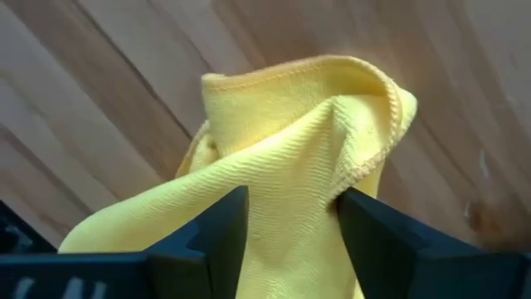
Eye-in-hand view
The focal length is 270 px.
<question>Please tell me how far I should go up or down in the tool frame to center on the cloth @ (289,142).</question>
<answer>up 0.019 m</answer>
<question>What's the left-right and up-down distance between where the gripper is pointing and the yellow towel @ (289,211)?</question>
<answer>left 0.001 m; down 0.013 m</answer>
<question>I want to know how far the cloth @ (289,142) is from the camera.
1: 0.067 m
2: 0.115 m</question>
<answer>2</answer>
